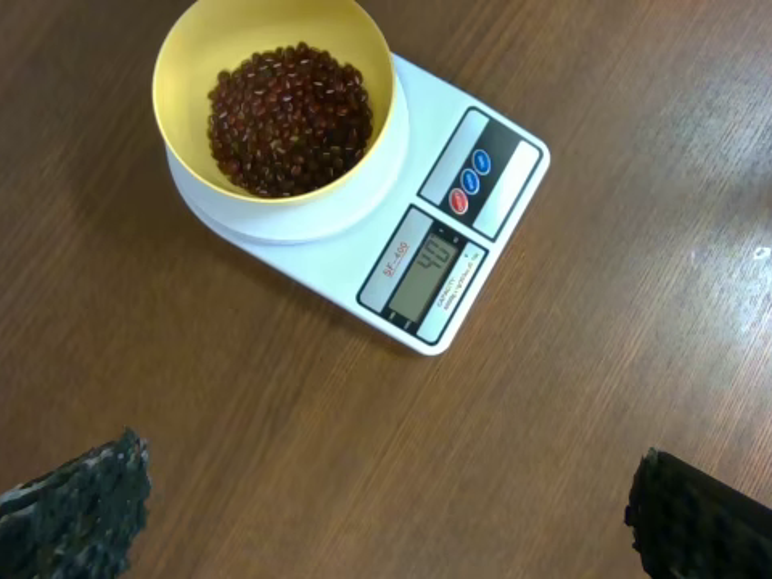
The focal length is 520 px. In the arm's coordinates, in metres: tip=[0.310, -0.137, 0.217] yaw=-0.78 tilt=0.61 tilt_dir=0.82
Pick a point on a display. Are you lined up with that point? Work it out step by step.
Display: pixel (427, 269)
Where the gripper would land if it went straight down: (401, 401)
Gap right in the picture: about 0.015 m
Gap up in the picture: about 0.079 m
Picture right, in the arm's axes = (cos(yaw), sin(yaw)) = (cos(-0.78), sin(-0.78)) = (0.711, -0.703)
Picture up, in the arm's axes = (-sin(yaw), cos(yaw)) = (0.703, 0.711)
Move = gap right * picture right + gap up * picture up = 0.015 * (0.711, -0.703) + 0.079 * (0.703, 0.711) = (0.066, 0.046) m
Goal = tip + move = (0.310, -0.137) + (0.066, 0.046) = (0.376, -0.091) m
Distance to move = sqrt(0.066^2 + 0.046^2) = 0.080 m
Lined up (within 0.02 m)? 0.080 >= 0.02, so no
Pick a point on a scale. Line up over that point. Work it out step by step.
Scale: pixel (422, 98)
Where the gripper would land if it went straight down: (401, 401)
Gap right in the picture: about 0.011 m
Gap up in the picture: about 0.185 m
Picture right, in the arm's axes = (cos(yaw), sin(yaw)) = (cos(-0.78), sin(-0.78)) = (0.711, -0.703)
Picture up, in the arm's axes = (-sin(yaw), cos(yaw)) = (0.703, 0.711)
Move = gap right * picture right + gap up * picture up = 0.011 * (0.711, -0.703) + 0.185 * (0.703, 0.711) = (0.138, 0.124) m
Goal = tip + move = (0.310, -0.137) + (0.138, 0.124) = (0.448, -0.013) m
Distance to move = sqrt(0.138^2 + 0.124^2) = 0.186 m
Lined up before the move (within 0.02 m)? 0.186 >= 0.02, so no
